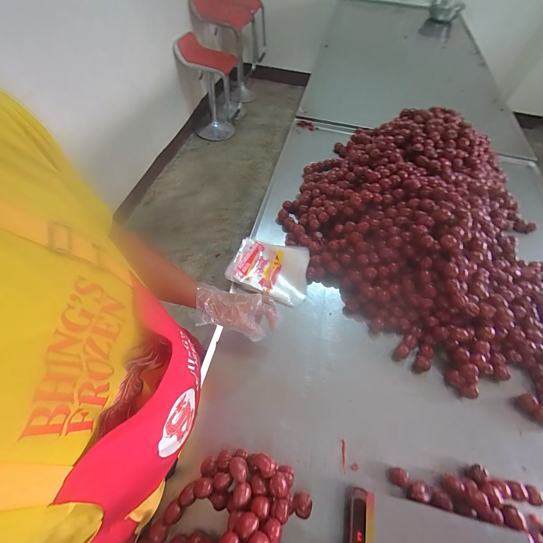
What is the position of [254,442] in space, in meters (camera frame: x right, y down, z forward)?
(-0.037, 0.370, 0.575)

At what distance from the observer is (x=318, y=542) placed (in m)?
0.48

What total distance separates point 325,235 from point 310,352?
35.5 centimetres

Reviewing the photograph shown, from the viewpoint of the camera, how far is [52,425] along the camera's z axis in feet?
0.65

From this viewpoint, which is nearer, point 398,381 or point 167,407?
point 167,407

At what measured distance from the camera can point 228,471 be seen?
50.7 centimetres

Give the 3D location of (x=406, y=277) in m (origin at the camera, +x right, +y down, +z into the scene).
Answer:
(0.365, 0.016, 0.716)

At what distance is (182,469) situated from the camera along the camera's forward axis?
1.879 feet

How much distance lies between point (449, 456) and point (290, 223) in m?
0.71

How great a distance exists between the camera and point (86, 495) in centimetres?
24.2

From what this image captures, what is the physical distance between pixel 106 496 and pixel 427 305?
0.71 metres

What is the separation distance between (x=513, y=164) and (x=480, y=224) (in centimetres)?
61.6

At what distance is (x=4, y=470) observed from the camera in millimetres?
172

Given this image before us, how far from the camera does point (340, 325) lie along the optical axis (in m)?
0.71

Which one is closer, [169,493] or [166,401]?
[166,401]

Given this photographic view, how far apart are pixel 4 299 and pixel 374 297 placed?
70.6 centimetres

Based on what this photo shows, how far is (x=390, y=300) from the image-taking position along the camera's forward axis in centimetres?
71.9

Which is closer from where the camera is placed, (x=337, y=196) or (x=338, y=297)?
(x=338, y=297)

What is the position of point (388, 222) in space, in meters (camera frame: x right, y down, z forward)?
(0.330, -0.137, 0.747)

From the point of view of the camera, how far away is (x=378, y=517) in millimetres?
455

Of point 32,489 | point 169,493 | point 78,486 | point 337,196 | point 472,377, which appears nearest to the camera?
point 32,489

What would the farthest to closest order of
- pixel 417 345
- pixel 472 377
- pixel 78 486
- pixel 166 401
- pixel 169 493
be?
1. pixel 417 345
2. pixel 472 377
3. pixel 169 493
4. pixel 166 401
5. pixel 78 486

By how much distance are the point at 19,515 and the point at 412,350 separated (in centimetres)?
73.1
